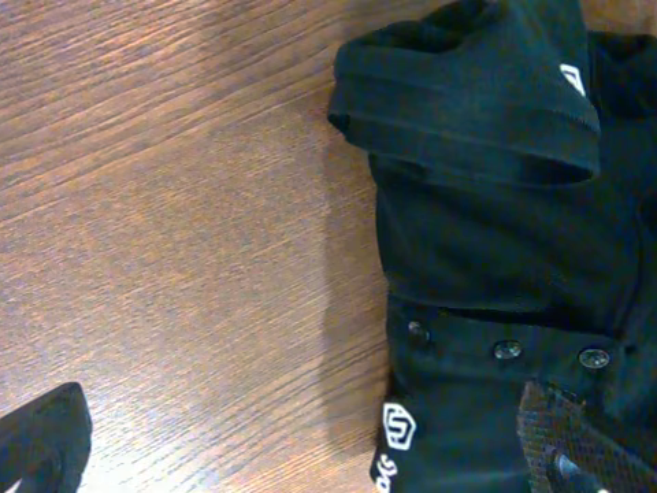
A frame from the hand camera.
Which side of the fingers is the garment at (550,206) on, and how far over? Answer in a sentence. It comes to 0.104 m right.
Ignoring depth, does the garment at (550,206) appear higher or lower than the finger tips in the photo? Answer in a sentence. The garment at (550,206) is higher in the photo.
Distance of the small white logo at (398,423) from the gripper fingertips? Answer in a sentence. I'd put it at 0.143 m.
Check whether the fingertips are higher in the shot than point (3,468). Yes.
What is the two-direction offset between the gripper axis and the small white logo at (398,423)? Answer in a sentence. Go 0.046 m right and 0.103 m down.
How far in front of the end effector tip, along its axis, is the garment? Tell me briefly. Approximately 0.106 m.
